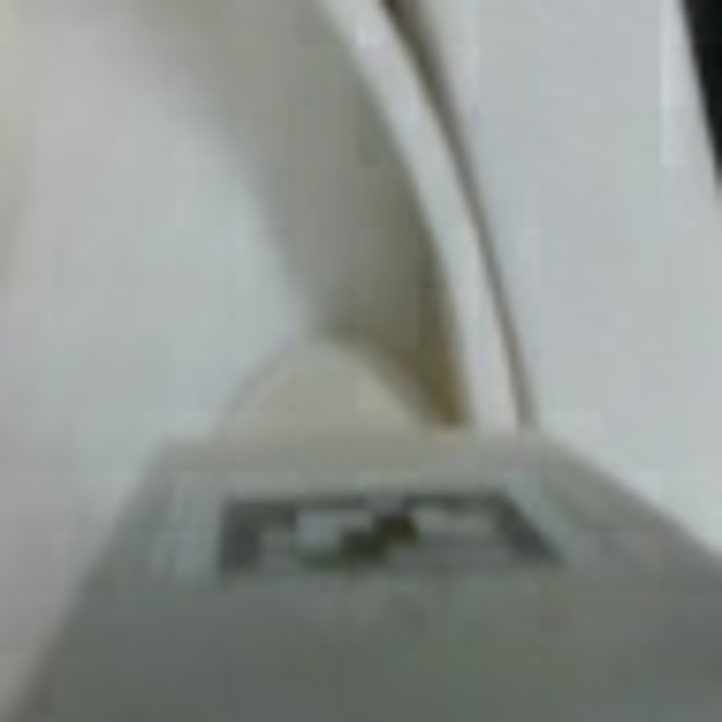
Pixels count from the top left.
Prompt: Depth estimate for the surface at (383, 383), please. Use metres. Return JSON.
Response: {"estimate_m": 0.129}

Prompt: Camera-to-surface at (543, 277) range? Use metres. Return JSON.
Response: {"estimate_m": 0.115}

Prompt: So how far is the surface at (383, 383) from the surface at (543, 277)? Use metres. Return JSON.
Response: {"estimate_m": 0.021}

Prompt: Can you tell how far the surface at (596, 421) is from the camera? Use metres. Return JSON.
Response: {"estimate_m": 0.118}

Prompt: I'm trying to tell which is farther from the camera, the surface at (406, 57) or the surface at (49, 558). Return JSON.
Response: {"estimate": "surface at (49, 558)"}

